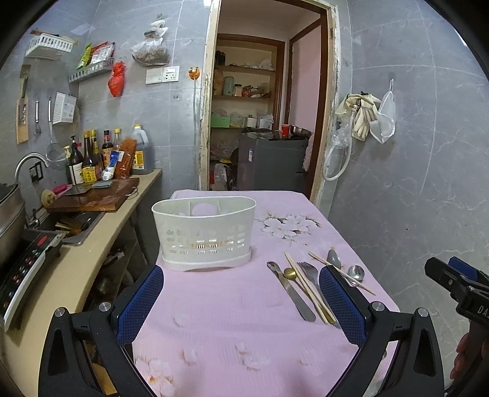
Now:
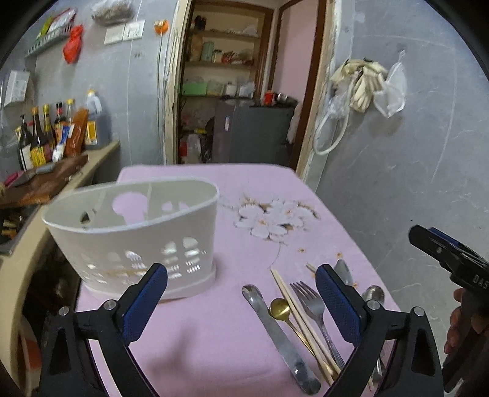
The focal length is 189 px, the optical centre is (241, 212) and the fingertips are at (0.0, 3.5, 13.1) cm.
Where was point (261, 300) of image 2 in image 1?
[278, 269]
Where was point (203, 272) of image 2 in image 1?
[244, 249]
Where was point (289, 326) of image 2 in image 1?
[296, 283]
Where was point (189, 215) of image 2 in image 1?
[241, 212]
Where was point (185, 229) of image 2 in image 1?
[240, 219]
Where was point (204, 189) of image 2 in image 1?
[247, 202]
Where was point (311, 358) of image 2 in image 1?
[310, 302]
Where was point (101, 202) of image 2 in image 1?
[187, 205]
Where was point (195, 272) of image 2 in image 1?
[241, 248]
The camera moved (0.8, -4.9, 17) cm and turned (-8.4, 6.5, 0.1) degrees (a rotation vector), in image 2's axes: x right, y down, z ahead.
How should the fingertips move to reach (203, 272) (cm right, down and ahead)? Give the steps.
Match in image 1: (244, 249)
Lens distortion: small
Corrected for the turn = (244, 249) rotated by (8.4, -6.5, -0.1) degrees = (223, 221)
Parallax in y = 221 - 272 = -51 px
Pixels from centre = 221 - 212 = 9 px
Depth = (focal length × move down - pixels from centre × move ahead) / parallax = (189 × (-4.9) - 9 × 17) / (-51) = (-926.1 - 153) / (-51) = -1079.1 / (-51) = 21.2 cm
Right of the camera ≈ -4.6 cm
Down from the camera ≈ 7.0 cm
Offset = (right, down, depth) - fingertips = (-4.6, 7.0, 21.2) - (0.0, 3.5, 13.1) = (-4.6, 3.5, 8.1) cm
Between the fingers? no
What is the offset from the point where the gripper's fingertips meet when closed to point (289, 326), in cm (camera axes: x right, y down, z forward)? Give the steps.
Match in image 1: (296, 283)
Lens distortion: too large to triangulate
Depth ≈ 18.9 cm
Right of the camera ≈ 5.7 cm
Down from the camera ≈ 13.5 cm
Offset = (right, down, depth) - fingertips = (5.7, 13.5, 18.9) - (0.0, 3.5, 13.1) = (5.7, 10.0, 5.8) cm
Between the fingers? no
